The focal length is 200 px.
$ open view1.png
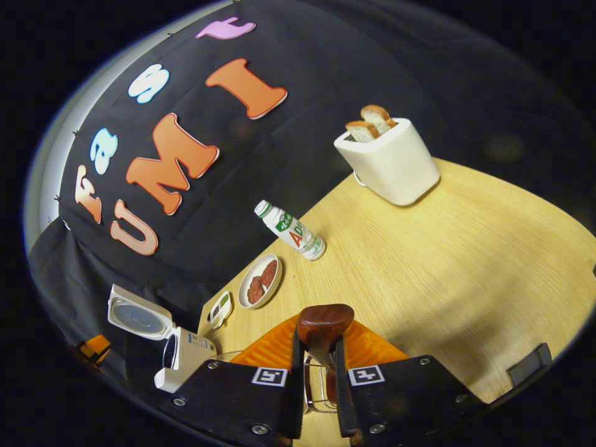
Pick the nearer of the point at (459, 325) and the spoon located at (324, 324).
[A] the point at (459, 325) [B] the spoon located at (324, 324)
B

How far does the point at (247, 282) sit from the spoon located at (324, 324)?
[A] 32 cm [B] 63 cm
B

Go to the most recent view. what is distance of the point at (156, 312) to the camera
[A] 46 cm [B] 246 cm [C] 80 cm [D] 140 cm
A

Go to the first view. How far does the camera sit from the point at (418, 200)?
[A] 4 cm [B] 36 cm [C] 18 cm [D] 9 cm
B

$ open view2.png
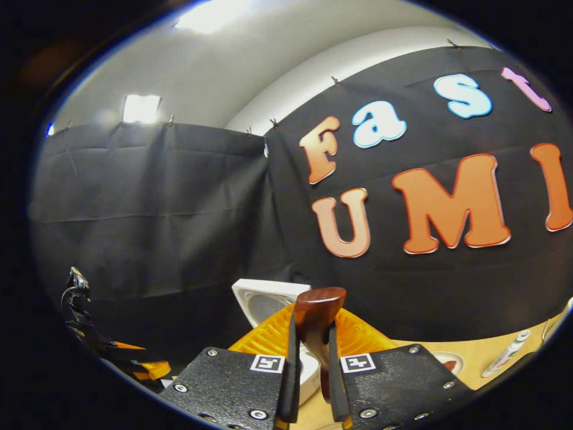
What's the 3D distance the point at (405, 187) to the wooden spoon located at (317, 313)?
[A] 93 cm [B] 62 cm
B

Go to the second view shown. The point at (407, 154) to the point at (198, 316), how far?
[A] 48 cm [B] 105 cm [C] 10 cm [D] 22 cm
B

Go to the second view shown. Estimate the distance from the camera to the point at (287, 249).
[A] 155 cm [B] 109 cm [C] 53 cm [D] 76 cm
B

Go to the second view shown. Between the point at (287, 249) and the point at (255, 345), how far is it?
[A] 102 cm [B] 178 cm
A

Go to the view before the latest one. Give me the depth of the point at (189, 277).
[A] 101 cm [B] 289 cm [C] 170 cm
A

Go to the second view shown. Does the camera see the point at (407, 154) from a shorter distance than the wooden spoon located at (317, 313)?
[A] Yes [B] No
B

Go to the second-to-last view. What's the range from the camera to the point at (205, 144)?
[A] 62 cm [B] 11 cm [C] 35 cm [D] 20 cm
A

